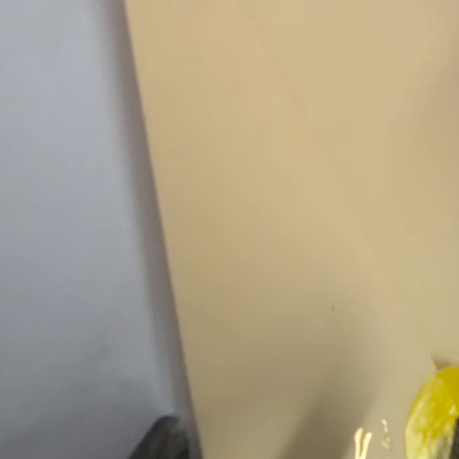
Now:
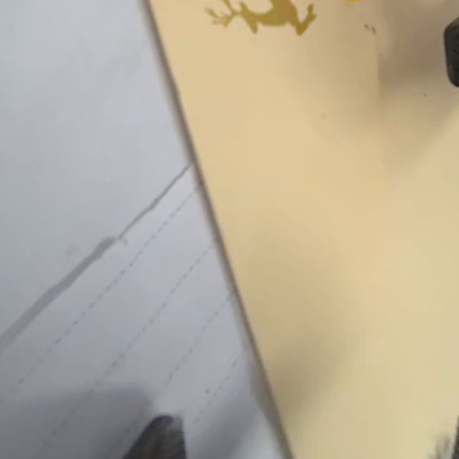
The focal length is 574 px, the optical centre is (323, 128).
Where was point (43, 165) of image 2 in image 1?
out of view
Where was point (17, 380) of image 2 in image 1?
out of view
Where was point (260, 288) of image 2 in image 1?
out of view
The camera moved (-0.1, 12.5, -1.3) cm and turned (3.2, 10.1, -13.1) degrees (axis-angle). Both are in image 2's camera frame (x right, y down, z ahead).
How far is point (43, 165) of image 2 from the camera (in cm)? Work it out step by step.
Match in image 1: out of view, so can't triangulate
Depth ~ 9.2 cm
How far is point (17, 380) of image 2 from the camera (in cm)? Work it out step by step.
Match in image 1: out of view, so can't triangulate
Depth ~ 8.6 cm
